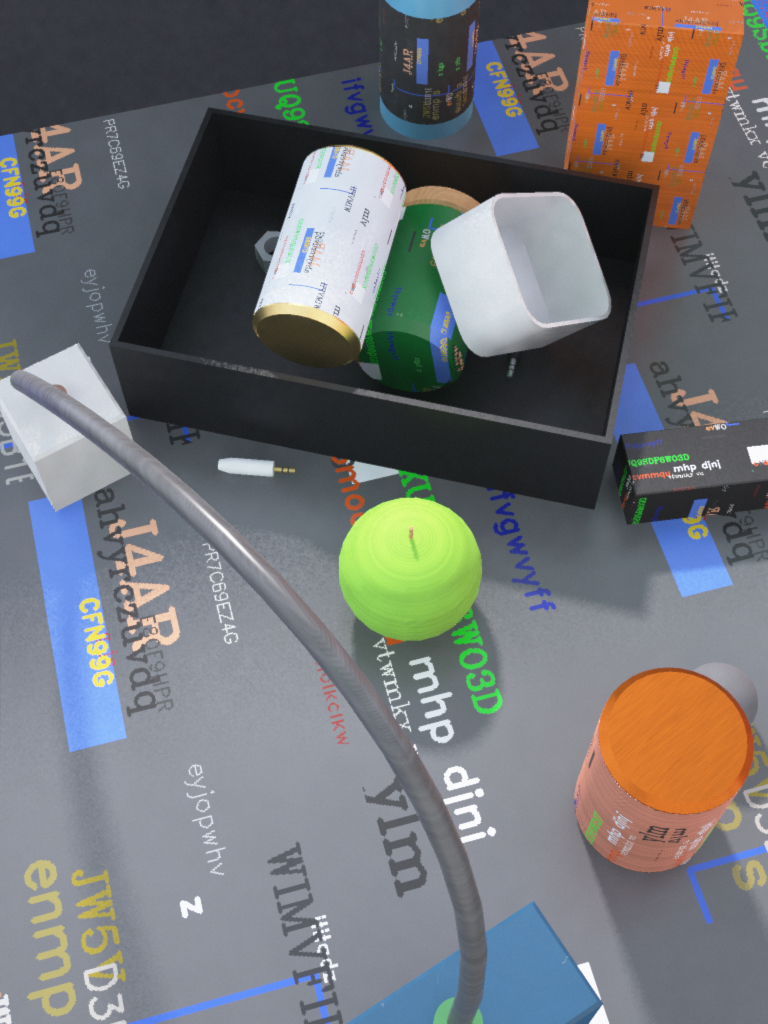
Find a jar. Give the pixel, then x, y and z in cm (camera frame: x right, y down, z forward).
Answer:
(416, 301), at (2.0, -12.7, 83.2)

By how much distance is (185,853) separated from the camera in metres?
0.743

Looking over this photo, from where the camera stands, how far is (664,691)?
670mm

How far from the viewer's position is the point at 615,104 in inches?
34.16

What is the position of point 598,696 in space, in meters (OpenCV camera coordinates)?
(0.122, 0.105, 0.787)

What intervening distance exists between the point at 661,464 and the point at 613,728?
0.702 ft

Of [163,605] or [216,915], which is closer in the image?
[216,915]

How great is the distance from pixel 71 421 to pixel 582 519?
1.210 feet

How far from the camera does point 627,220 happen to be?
90.6 centimetres

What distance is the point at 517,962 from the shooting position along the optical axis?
607mm

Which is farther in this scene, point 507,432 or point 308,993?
point 507,432

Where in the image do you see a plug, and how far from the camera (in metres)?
(252, 467), 0.853 metres

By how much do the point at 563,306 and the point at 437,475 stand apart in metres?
0.141

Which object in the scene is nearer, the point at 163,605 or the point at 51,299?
the point at 163,605

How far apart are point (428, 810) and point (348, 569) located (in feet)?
0.989

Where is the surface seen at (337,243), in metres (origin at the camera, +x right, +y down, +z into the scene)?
(-0.027, -0.155, 0.800)

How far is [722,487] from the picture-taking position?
0.816 metres

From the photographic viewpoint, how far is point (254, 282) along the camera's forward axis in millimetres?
932

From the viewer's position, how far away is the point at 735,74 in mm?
1032
